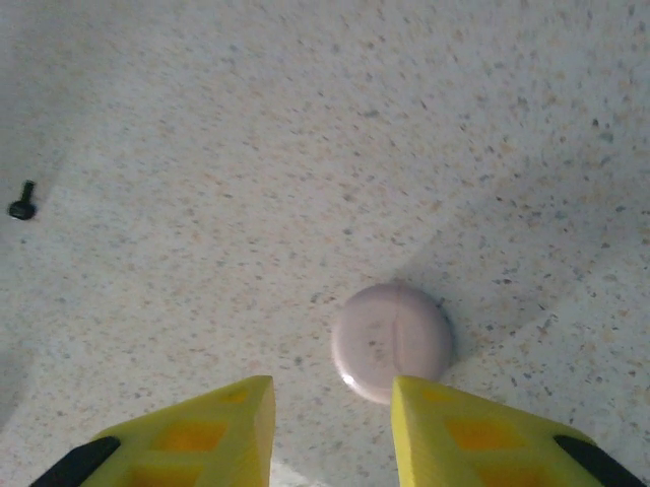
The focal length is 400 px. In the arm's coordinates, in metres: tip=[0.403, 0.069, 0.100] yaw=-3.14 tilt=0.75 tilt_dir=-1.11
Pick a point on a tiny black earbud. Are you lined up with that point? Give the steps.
Tiny black earbud: pixel (21, 201)
Where the gripper would land if lowered straight down: (399, 368)
Error right in the image ≈ -0.290 m
Error up in the image ≈ 0.112 m
Image right, in the arm's axes = (cos(yaw), sin(yaw)) = (cos(-3.14), sin(-3.14)) = (-1.000, -0.002)
Image up, in the arm's axes = (-sin(yaw), cos(yaw)) = (0.002, -1.000)
Move = error right × image right + error up × image up = -0.290 × (-1.000, -0.002) + 0.112 × (0.002, -1.000) = (0.290, -0.111) m
Goal = tip + move = (0.403, 0.069) + (0.290, -0.111) = (0.693, -0.042) m
Length of the move = √(0.290² + (-0.111)²) = 0.311 m
Lined up (within 0.02 m)? 0.311 ≥ 0.02, so no
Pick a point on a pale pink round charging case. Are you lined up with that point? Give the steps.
Pale pink round charging case: pixel (392, 341)
Where the gripper would land if lowered straight down: (399, 368)
Error right in the image ≈ -0.002 m
Error up in the image ≈ 0.011 m
Image right, in the arm's axes = (cos(yaw), sin(yaw)) = (cos(-3.14), sin(-3.14)) = (-1.000, -0.002)
Image up, in the arm's axes = (-sin(yaw), cos(yaw)) = (0.002, -1.000)
Move = error right × image right + error up × image up = -0.002 × (-1.000, -0.002) + 0.011 × (0.002, -1.000) = (0.002, -0.011) m
Goal = tip + move = (0.403, 0.069) + (0.002, -0.011) = (0.405, 0.058) m
Length of the move = √(0.002² + (-0.011)²) = 0.011 m
Lined up (within 0.02 m)? 0.011 < 0.02, so yes
